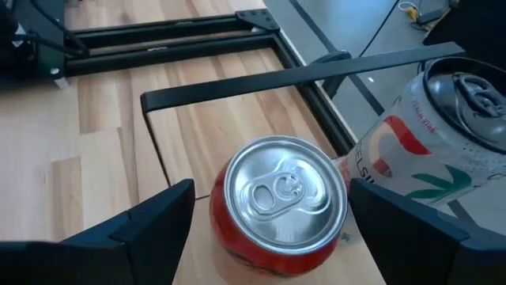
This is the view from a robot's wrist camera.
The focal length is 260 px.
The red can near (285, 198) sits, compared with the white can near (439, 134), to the left in the photo.
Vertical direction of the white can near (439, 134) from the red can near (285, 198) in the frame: up
